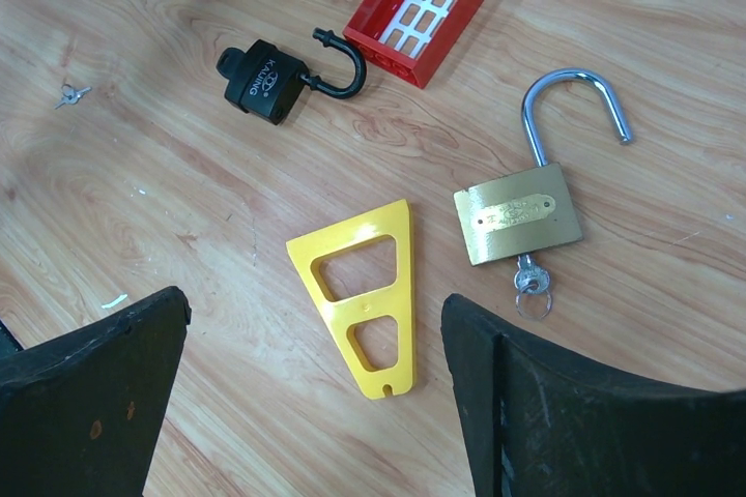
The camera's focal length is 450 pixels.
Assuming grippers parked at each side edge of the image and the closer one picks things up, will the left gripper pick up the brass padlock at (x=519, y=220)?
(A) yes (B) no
B
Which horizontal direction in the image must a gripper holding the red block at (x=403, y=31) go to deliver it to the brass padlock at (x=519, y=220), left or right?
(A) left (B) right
B
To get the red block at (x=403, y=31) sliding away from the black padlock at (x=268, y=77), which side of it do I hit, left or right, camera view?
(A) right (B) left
B
